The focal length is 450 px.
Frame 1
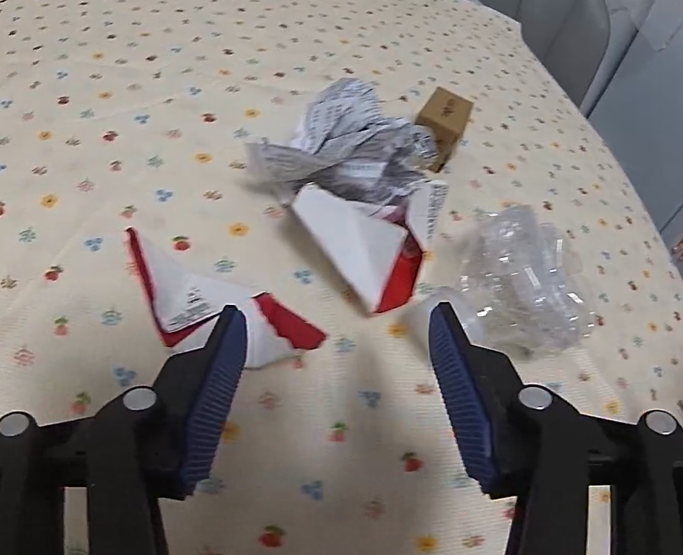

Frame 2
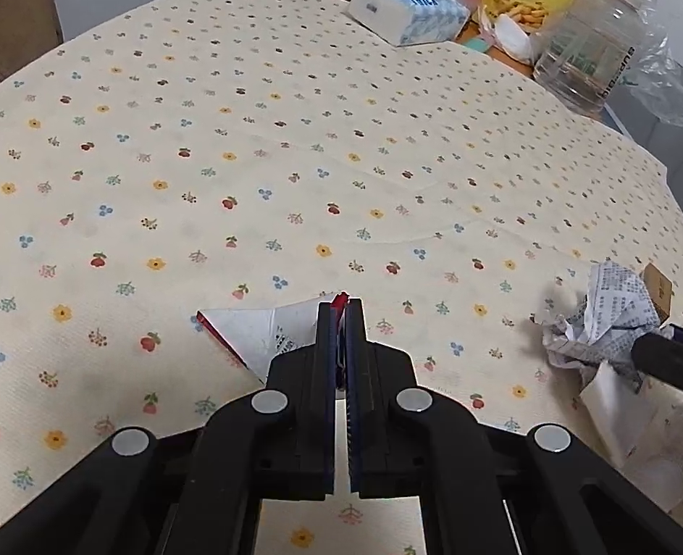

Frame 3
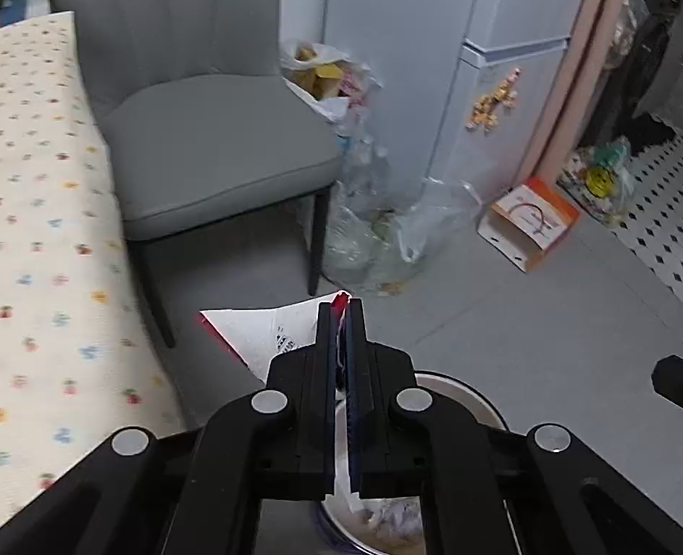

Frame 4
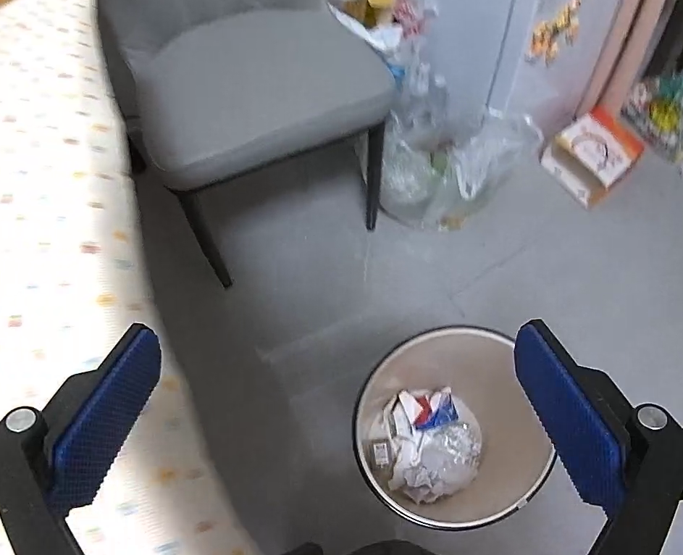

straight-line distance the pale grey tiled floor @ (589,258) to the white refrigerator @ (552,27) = 59 centimeters.
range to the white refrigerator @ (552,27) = 75 centimeters.
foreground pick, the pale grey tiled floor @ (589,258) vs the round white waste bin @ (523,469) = The round white waste bin.
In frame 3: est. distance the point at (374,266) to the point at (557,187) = 87 centimeters.
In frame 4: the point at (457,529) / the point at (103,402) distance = 45 centimeters.
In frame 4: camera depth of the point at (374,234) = 107 centimeters.
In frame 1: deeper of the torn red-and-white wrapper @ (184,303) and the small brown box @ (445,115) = The small brown box.
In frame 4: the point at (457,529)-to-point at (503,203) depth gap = 69 centimeters.
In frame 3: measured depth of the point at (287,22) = 108 centimeters.
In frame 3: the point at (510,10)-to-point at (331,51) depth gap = 37 centimeters.
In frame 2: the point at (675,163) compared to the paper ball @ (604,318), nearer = The paper ball @ (604,318).
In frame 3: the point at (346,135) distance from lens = 99 centimeters.
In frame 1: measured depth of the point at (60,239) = 16 centimeters.
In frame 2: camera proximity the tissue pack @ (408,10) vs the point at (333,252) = The point at (333,252).
